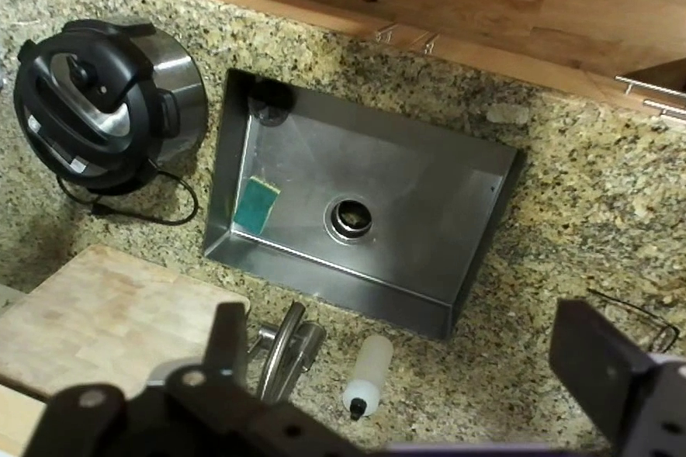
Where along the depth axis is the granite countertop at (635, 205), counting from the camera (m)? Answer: 0.864 m
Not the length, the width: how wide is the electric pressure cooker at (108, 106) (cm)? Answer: 28.7 cm
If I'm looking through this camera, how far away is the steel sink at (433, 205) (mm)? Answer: 1109 mm
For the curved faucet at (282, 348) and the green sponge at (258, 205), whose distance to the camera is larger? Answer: the green sponge
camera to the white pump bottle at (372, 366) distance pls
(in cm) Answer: 103.1 cm
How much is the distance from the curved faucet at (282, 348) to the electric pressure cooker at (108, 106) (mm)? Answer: 414 mm
